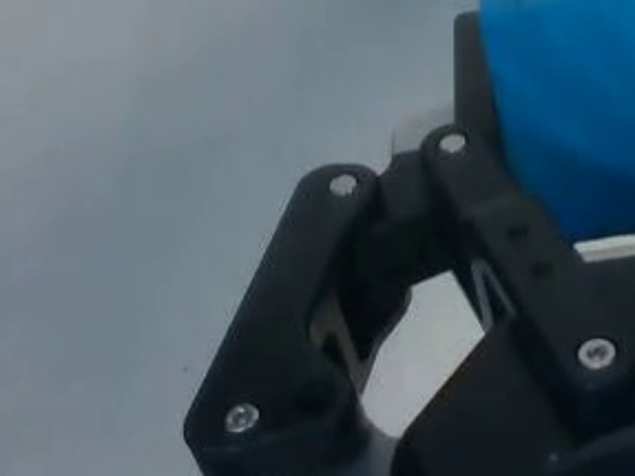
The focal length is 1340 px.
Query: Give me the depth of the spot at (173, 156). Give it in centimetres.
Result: about 37.9 cm
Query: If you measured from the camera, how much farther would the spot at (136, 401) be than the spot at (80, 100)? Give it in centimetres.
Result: about 6.0 cm
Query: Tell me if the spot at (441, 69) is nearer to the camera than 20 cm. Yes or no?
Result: no
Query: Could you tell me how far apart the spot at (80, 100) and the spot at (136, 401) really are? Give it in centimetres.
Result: about 10.7 cm
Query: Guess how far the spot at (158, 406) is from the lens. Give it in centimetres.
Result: about 43.2 cm
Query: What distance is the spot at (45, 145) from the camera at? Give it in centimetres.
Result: about 38.2 cm
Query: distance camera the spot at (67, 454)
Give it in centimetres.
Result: about 44.9 cm
